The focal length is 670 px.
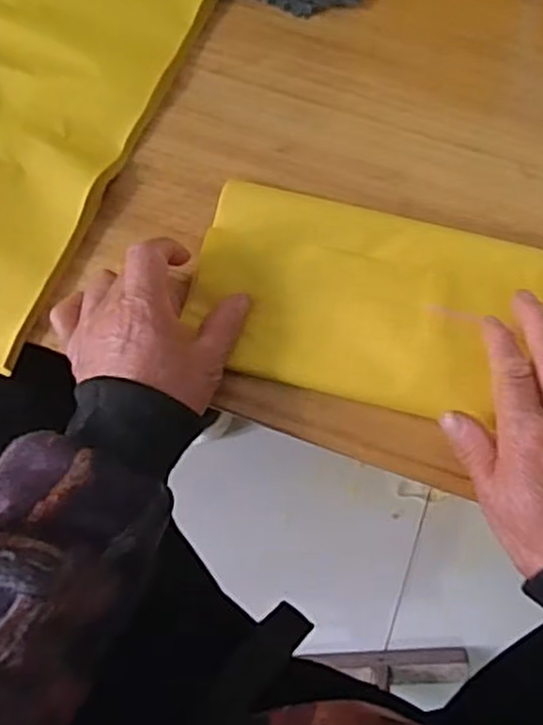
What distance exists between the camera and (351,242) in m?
0.417

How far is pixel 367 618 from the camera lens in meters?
0.836

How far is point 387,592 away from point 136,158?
0.599 meters

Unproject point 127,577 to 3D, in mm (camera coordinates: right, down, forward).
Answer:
(-68, 106, 364)

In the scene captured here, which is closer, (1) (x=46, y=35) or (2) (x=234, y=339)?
(2) (x=234, y=339)

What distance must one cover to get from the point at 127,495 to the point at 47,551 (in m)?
0.043

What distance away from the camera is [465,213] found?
0.416 metres

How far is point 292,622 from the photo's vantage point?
1.700ft

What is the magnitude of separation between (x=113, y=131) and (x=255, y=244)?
0.423 ft

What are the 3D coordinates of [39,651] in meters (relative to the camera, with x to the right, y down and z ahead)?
(-0.096, 0.123, 0.323)

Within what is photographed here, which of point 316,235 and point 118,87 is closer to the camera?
point 316,235

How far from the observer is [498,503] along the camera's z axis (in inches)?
13.12

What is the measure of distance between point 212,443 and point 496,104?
22.88 inches

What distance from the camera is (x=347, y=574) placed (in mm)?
855

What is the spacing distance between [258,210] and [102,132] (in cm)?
12.0

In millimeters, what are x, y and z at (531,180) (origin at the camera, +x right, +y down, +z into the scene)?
(172, -121, 418)

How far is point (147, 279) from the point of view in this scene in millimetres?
382

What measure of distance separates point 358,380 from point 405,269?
2.92 inches

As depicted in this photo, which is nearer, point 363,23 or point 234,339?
point 234,339

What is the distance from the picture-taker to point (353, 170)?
0.433 meters

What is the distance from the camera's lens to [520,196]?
1.362ft
